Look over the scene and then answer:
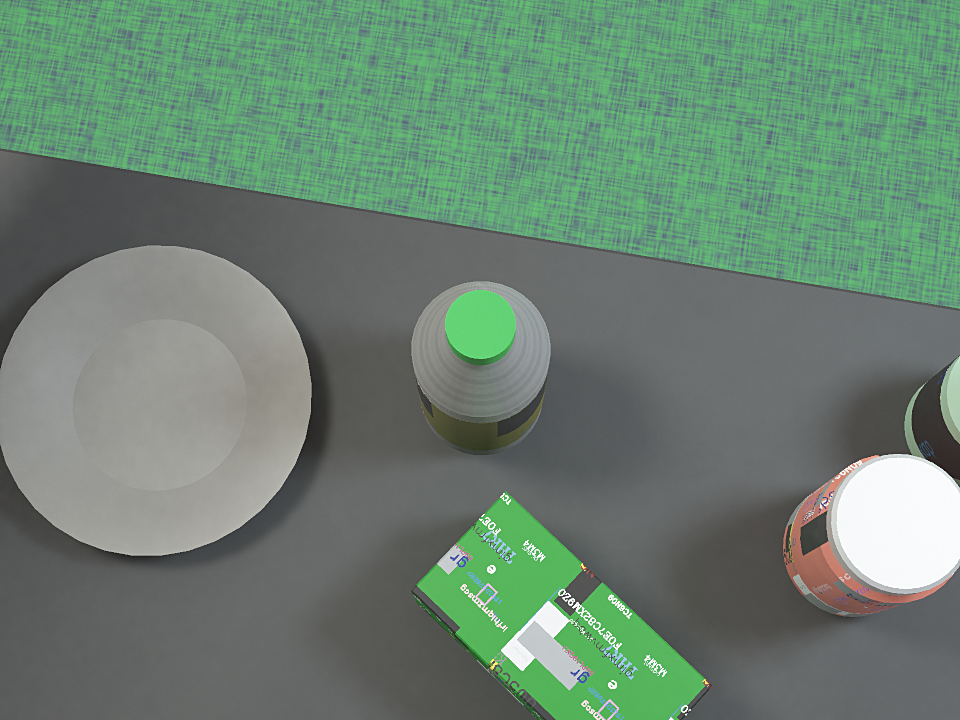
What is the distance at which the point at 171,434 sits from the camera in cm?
86.8

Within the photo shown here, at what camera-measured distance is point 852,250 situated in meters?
1.674

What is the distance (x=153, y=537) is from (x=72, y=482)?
52mm

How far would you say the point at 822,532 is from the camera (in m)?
0.761

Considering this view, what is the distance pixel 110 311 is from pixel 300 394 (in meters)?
0.110

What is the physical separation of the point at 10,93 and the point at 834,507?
3.926 ft

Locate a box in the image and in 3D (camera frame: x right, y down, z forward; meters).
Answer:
[553, 626], at (0.033, 0.121, 0.778)

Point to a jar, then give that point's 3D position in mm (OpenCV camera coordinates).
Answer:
[875,536], at (171, 76, 743)

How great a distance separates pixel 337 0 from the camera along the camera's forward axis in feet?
5.685

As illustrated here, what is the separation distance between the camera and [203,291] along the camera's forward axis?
0.875 meters

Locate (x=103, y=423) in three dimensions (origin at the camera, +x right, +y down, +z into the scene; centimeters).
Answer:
(-19.1, 3.2, 86.9)

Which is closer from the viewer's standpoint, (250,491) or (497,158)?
(250,491)

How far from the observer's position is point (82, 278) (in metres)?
0.870

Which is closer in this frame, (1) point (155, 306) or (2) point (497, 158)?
(1) point (155, 306)

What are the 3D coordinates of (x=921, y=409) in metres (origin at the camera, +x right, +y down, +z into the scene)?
(0.216, 0.024, 0.837)

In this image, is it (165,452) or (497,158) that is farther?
(497,158)

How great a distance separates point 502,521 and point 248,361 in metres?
0.171

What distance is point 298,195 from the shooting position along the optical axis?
168.9cm

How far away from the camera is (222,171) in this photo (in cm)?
169.5
